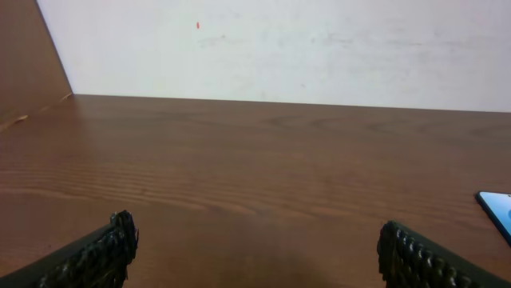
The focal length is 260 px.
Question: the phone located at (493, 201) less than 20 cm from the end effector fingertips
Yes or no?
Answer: no

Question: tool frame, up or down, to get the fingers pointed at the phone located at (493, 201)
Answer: down

